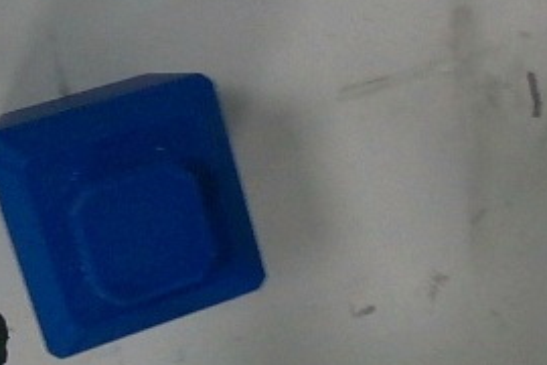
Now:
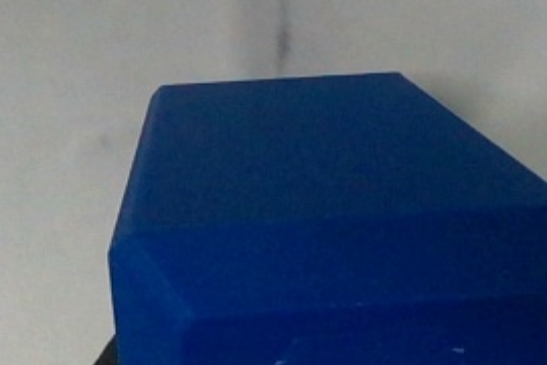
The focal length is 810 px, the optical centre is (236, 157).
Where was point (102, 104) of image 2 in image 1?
out of view
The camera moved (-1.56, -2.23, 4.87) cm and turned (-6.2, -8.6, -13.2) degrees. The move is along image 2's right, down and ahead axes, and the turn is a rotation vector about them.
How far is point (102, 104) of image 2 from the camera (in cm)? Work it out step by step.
Match in image 1: out of view, so can't triangulate
Depth ≈ 17.0 cm
